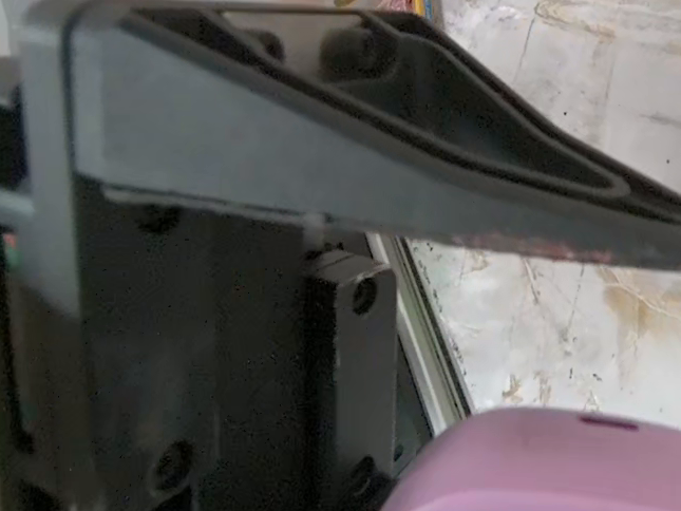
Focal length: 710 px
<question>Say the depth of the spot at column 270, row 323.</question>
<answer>Depth: 14.9 cm.</answer>
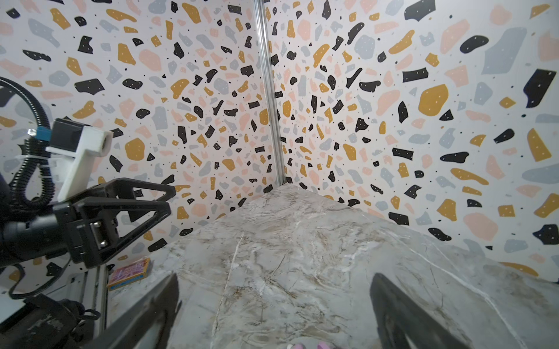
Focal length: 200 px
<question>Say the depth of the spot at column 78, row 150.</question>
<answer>Depth: 21.9 cm.</answer>
